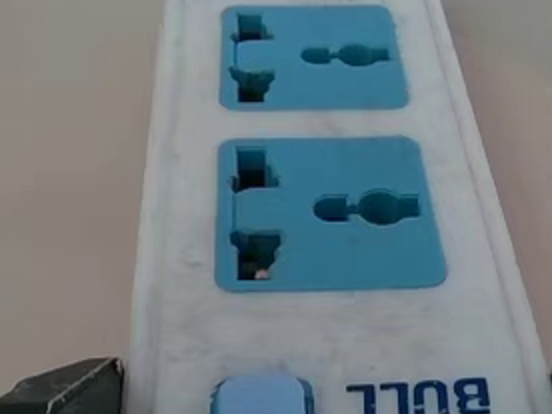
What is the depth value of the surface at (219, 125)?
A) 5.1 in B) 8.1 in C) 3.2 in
A)
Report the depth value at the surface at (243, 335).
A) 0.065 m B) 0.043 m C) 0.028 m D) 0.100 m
D)
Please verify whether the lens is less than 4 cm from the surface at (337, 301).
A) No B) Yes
A)
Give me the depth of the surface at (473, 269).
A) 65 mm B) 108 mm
B)
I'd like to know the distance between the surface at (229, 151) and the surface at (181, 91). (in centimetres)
1.8 cm
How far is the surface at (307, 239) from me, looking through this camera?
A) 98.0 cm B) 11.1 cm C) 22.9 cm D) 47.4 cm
B)
